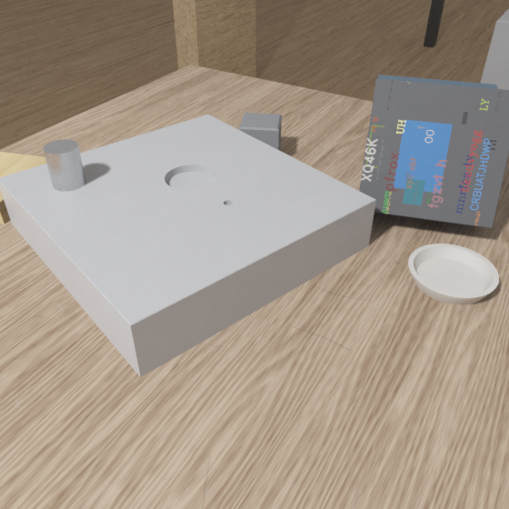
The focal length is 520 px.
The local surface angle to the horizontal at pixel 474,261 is 62°.
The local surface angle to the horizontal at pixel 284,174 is 0°.
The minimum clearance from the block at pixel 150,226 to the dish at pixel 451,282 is 3.2 centimeters.
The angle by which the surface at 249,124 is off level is 2°.
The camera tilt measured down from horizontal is 37°.
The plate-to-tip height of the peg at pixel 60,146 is 2.8 centimeters.
